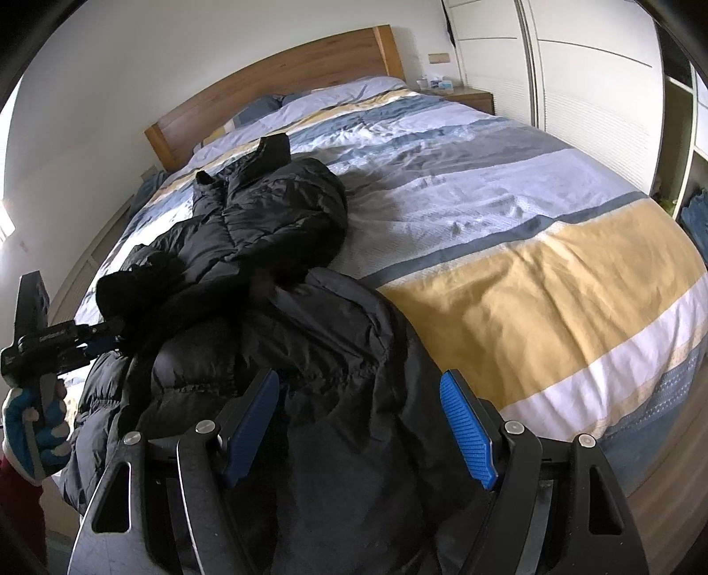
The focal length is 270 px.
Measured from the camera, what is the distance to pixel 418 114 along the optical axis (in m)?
0.75

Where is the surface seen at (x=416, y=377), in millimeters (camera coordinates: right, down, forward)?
(40, 54, 182)

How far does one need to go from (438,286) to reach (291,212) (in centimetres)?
18.8

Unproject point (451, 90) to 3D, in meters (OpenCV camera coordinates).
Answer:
(0.616, -1.414, 1.347)

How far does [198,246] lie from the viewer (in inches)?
11.77

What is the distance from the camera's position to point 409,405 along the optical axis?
0.552ft

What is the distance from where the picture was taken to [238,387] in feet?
0.67

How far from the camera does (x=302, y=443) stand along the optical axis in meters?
0.16

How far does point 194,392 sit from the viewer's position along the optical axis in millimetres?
198

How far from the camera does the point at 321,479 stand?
137mm

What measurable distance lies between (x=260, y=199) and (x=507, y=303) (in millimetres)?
322

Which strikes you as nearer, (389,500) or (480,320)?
(389,500)

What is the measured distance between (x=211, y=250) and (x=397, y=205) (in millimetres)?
262

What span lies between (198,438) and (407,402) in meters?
0.14

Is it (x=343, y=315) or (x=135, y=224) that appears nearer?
(x=343, y=315)

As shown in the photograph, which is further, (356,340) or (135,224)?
(135,224)

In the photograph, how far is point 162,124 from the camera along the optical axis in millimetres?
1226

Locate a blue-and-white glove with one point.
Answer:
(36, 431)
